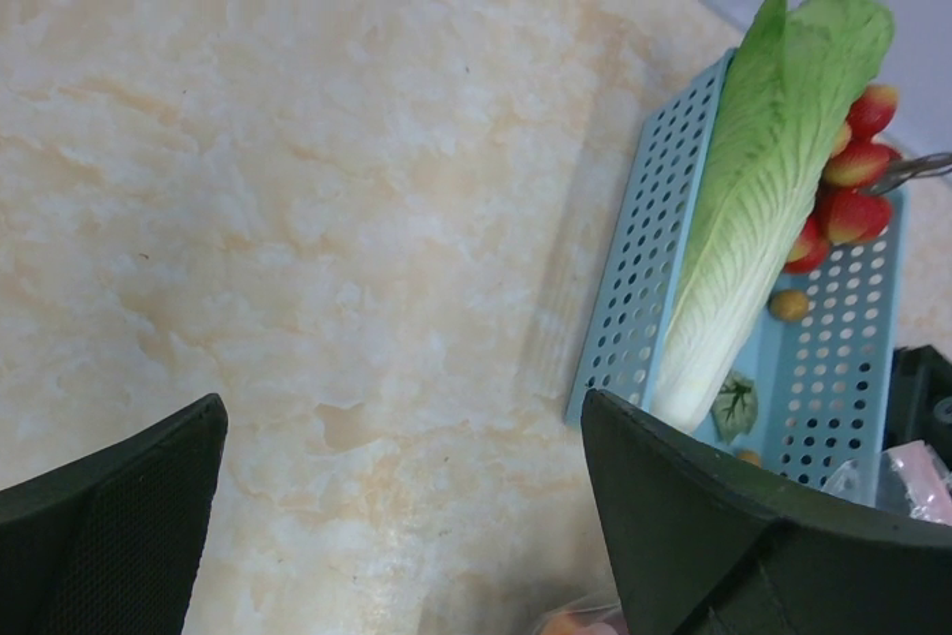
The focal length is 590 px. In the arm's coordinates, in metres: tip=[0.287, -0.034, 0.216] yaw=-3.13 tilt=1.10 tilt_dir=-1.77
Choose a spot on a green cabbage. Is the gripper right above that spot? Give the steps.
Green cabbage: at (809, 55)
Spot straight below the gripper: (268, 424)
Offset right in the image ≈ 0.291 m
Offset up in the image ≈ 0.225 m
Image right, in the arm's axes = (cos(yaw), sin(yaw)) = (cos(-3.13), sin(-3.13)) = (-1.000, -0.012)
Image up, in the arm's axes = (-sin(yaw), cos(yaw)) = (0.012, -1.000)
Move = offset right × image right + offset up × image up = 0.291 × (-1.000, -0.012) + 0.225 × (0.012, -1.000) = (-0.288, -0.228) m
Goal = tip + move = (0.287, -0.034) + (-0.288, -0.228) = (-0.001, -0.262) m
Distance to move = √((-0.288)² + (-0.228)²) = 0.367 m
Lined up (within 0.02 m)? 0.367 ≥ 0.02, so no
